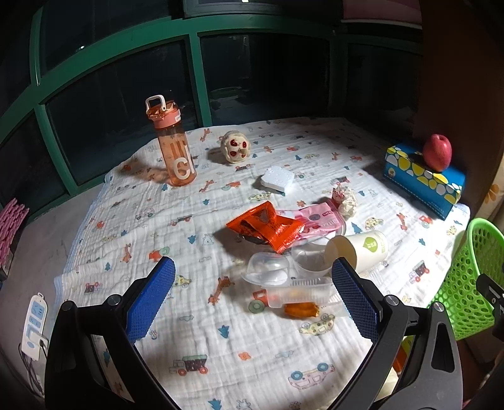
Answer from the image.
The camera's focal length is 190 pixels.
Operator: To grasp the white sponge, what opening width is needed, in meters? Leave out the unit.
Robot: 0.062
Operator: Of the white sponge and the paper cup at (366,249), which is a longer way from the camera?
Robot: white sponge
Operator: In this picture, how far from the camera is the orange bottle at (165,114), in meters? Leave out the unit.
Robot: 0.354
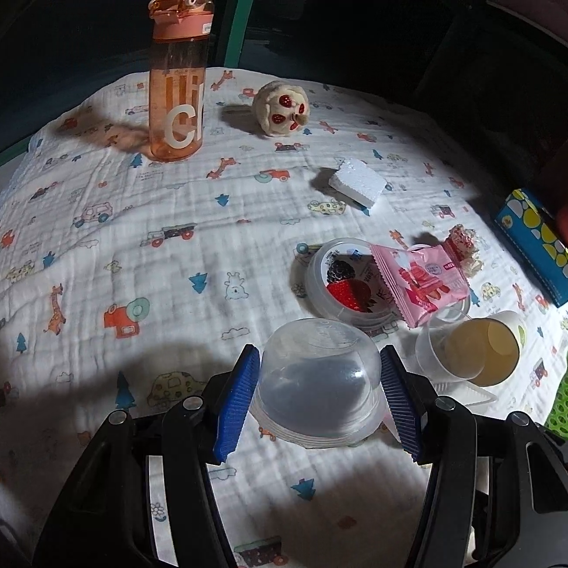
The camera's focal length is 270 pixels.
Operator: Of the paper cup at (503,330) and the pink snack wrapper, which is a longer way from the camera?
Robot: pink snack wrapper
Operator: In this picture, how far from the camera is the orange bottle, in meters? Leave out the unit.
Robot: 0.229
